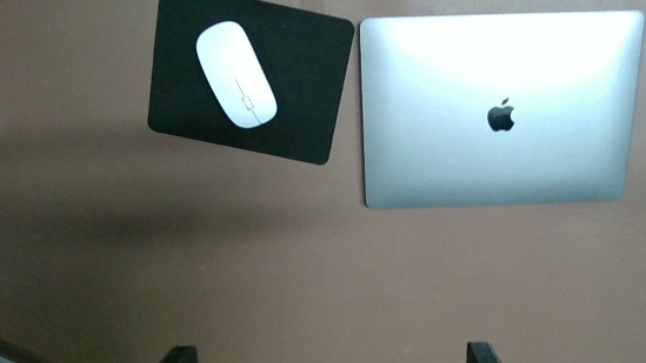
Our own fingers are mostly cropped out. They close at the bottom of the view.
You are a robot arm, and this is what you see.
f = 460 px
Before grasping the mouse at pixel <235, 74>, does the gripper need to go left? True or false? True
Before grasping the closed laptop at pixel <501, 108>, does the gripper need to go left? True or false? False
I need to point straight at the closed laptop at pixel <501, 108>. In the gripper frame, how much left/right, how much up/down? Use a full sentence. The sideways and vertical offset from the gripper's axis to the closed laptop at pixel <501, 108> is 16.2 cm right and 11.4 cm up.
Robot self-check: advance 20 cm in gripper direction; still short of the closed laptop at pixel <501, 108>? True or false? True
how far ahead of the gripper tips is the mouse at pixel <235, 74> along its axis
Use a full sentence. The remaining forward travel before the fingers are even with the mouse at pixel <235, 74> is 32.3 cm.
